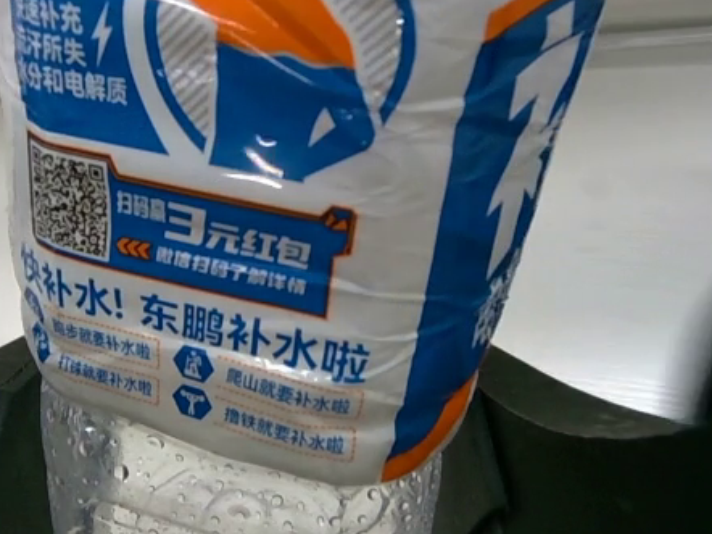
sensor-to-bottle at 152,512 distance: 9.3 cm.
the bottle at 152,512 lateral offset from the gripper axis: Left by 1.3 cm.
